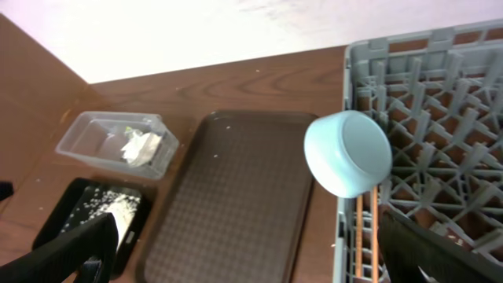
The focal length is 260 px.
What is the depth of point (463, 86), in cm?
40.5
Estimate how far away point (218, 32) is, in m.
0.663
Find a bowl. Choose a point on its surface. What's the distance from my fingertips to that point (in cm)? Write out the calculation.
Where the fingertips would meet: pixel (248, 233), depth ≈ 9.5 cm
Bowl: pixel (348, 152), depth ≈ 29.8 cm
Forward = object depth - fingertip depth = 29.8 - 9.5 = 20.3 cm
Right of the fingertips ≈ 11.7 cm
Down from the fingertips ≈ -2.1 cm
Total distance = √(forward² + right² + down²) = √(20.3² + 11.7² + (-2.1)²) = 23.5 cm
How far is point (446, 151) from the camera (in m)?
0.395
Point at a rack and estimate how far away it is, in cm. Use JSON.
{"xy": [440, 93], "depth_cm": 44.1}
